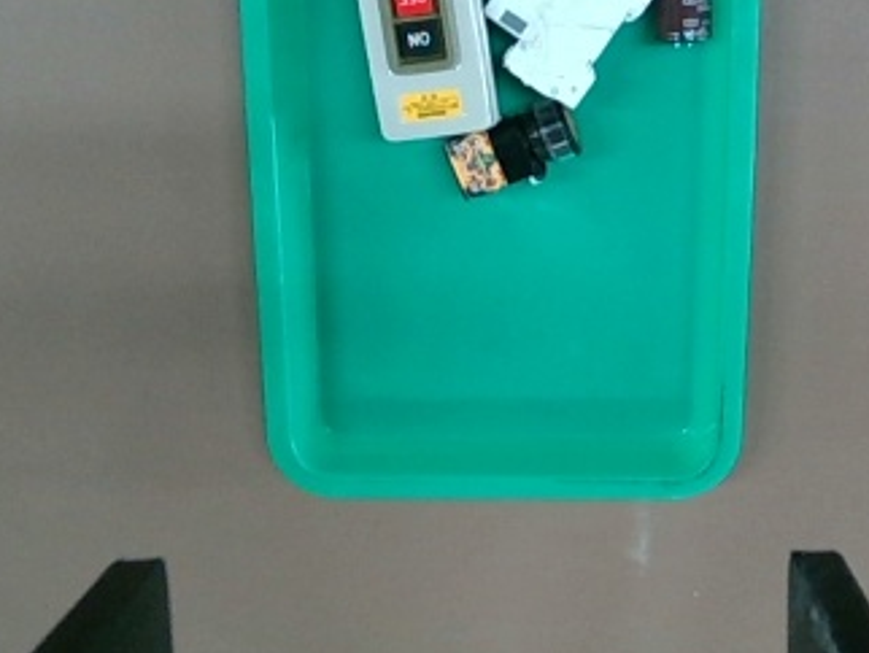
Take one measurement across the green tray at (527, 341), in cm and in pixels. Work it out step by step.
Real span ≈ 26.3 cm
Edges: (252, 194), (751, 194)
Span in pixels = 751 - 252 = 499 px
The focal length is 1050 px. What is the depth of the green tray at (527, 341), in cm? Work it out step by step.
Distance = focal length * real span / span in pixels = 1050 * 26.3 / 499 = 55.3 cm
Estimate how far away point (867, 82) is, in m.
0.56
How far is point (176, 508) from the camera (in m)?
0.62
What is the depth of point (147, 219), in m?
0.58
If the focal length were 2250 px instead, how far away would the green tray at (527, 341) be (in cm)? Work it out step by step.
Distance = focal length * real span / span in pixels = 2250 * 26.3 / 499 = 118.6 cm
